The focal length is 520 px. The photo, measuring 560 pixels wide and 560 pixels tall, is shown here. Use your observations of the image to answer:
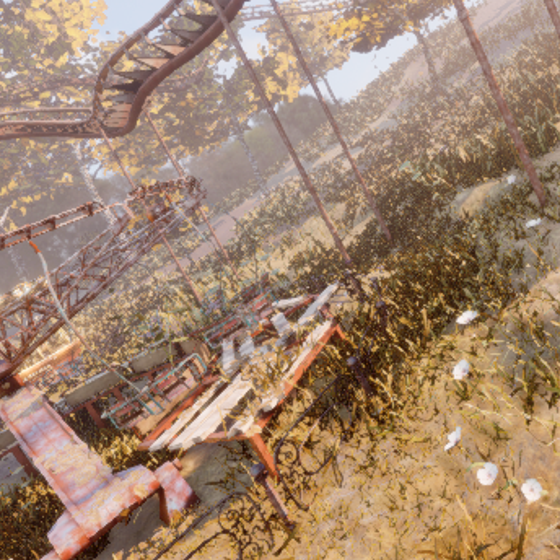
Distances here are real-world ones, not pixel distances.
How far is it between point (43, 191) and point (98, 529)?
71301mm

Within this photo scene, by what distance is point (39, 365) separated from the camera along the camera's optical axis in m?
27.6

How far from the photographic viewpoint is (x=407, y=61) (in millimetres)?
59722

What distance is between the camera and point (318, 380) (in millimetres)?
8642

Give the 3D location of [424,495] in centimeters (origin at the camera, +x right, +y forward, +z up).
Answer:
(137, 477, -200)

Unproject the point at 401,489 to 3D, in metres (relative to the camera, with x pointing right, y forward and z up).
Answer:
(1.17, 4.87, -1.97)

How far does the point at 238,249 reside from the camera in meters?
34.8

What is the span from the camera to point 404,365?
6639 millimetres

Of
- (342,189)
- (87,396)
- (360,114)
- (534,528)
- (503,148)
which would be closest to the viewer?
(534,528)

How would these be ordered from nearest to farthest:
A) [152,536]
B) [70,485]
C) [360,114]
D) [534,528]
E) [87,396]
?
[534,528], [152,536], [70,485], [87,396], [360,114]

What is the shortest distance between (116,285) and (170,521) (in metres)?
55.6

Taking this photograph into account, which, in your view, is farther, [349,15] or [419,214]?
[349,15]

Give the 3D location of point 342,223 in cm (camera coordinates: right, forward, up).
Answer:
(349, 2733, 302)

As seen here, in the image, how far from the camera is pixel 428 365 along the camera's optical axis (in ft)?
22.0

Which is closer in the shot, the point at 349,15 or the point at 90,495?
the point at 90,495

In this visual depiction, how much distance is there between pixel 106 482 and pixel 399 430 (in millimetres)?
4010

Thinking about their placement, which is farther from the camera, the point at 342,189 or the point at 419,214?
the point at 342,189

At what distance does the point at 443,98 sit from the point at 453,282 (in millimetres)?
30361

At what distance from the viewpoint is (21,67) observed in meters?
58.0

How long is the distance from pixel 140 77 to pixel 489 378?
1692 centimetres

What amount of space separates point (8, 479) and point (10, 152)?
168 ft

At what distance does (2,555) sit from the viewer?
348 inches

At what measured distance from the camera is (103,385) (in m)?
14.2
